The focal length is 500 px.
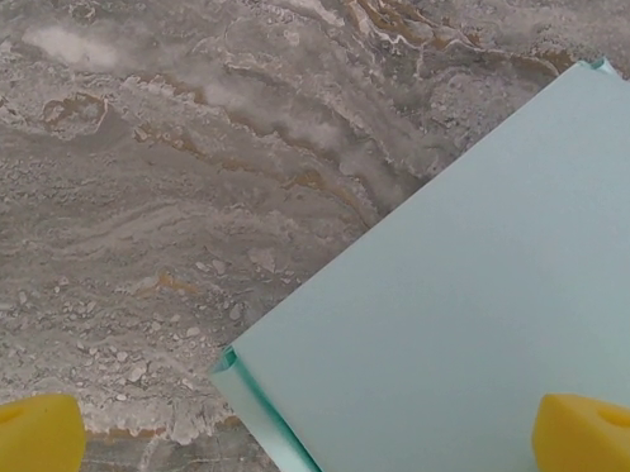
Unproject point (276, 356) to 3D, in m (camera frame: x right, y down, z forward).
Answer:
(-0.010, 0.031, 0.126)

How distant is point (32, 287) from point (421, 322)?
0.13 metres

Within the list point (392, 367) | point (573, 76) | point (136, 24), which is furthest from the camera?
point (136, 24)

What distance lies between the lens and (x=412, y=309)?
0.13 m

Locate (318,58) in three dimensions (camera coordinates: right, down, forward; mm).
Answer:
(1, -69, 192)

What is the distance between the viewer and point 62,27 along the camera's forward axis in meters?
0.18

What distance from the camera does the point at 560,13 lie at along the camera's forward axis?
0.21 meters

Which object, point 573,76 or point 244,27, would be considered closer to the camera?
point 573,76

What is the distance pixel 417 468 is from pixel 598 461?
0.129 feet

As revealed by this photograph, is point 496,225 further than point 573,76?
No

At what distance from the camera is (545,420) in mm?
91

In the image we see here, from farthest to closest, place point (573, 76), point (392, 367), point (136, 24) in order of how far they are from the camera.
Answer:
point (136, 24) → point (573, 76) → point (392, 367)

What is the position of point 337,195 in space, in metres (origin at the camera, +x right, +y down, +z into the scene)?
(0.008, -0.015, 0.186)

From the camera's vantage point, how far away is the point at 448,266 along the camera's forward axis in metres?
0.13

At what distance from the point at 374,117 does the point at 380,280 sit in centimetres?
8.3

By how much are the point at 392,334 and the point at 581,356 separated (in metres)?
0.04

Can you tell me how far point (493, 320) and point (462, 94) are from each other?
112 millimetres

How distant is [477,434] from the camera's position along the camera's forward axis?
106mm

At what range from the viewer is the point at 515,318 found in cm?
11.9

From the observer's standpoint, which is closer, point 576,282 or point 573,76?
point 576,282

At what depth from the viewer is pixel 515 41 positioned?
0.21m

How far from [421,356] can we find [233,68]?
127mm

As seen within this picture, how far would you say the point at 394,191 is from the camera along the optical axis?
18.9cm
